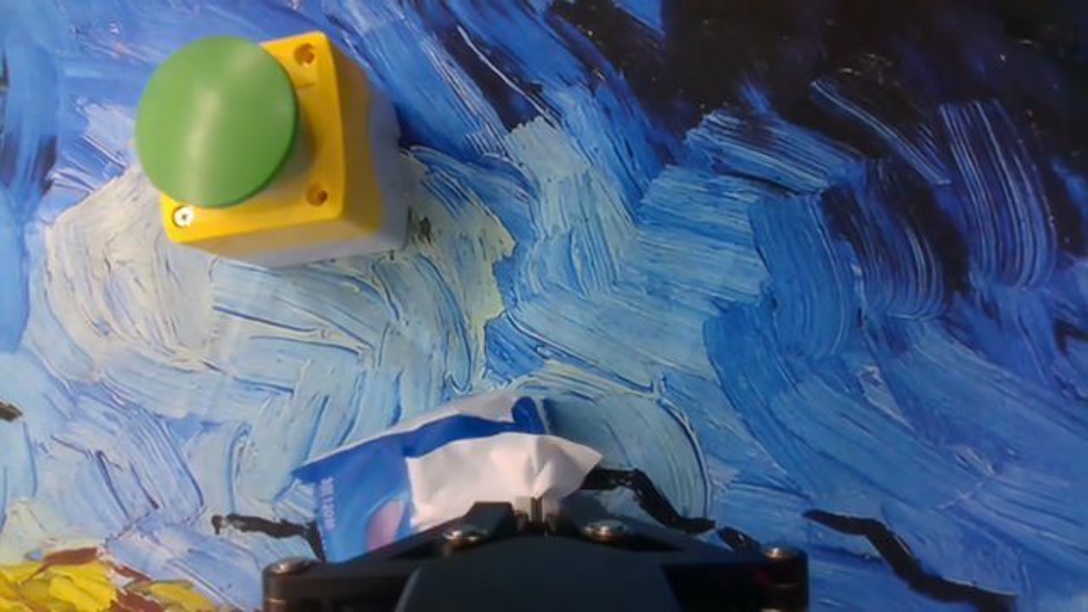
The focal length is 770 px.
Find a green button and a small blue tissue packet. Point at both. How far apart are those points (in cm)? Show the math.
Green button: pixel (216, 113), depth ≈ 25.4 cm
Small blue tissue packet: pixel (470, 453), depth ≈ 24.5 cm
Gap across the image ≈ 13.9 cm
Depth gap = 25.4 - 24.5 = 0.9 cm
Total distance = √(gap across the image² + depth gap²) = √(13.9² + 0.9²) = 13.9 cm
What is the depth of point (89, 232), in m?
0.359
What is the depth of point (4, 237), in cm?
36.6
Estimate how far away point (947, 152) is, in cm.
29.3
